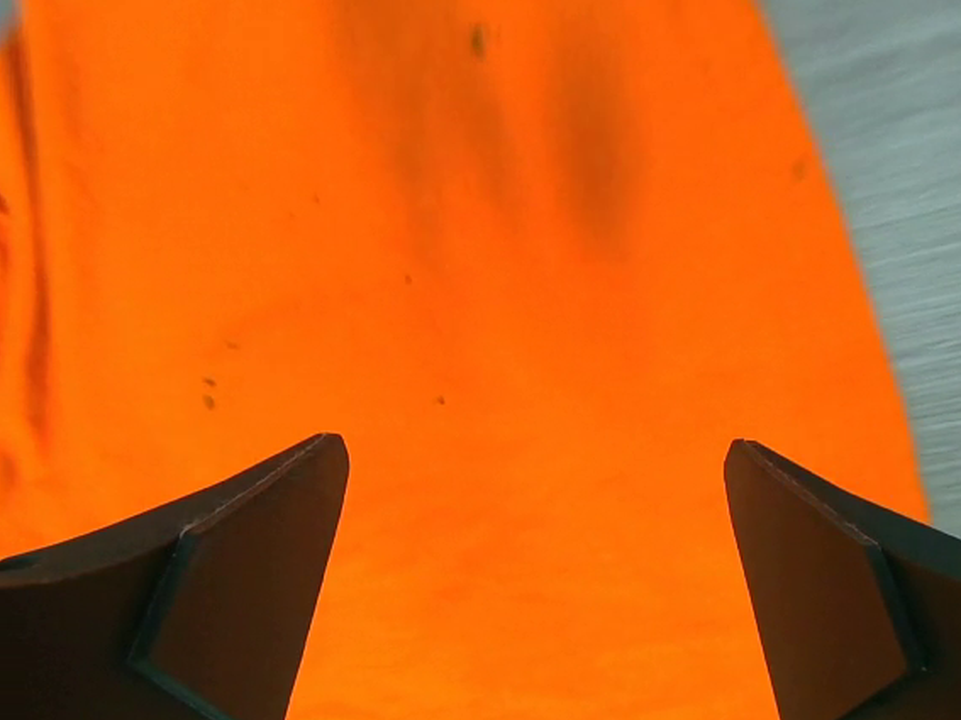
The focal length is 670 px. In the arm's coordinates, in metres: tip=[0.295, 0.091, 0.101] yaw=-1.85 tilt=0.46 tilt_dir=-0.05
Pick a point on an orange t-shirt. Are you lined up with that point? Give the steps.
Orange t-shirt: at (497, 224)
Where the gripper would land: (564, 318)
Error right in the picture ~ -0.022 m
Error up in the picture ~ 0.032 m
Picture right, in the arm's axes = (cos(yaw), sin(yaw)) = (cos(-1.85), sin(-1.85)) = (-0.276, -0.961)
Picture up, in the arm's axes = (-sin(yaw), cos(yaw)) = (0.961, -0.276)
Move = error right * picture right + error up * picture up = -0.022 * (-0.276, -0.961) + 0.032 * (0.961, -0.276) = (0.037, 0.012) m
New position = tip + move = (0.295, 0.091) + (0.037, 0.012) = (0.332, 0.103) m
Length of the move = sqrt(0.037**2 + 0.012**2) = 0.039 m
Lined up (within 0.02 m)? 0.039 >= 0.02, so no
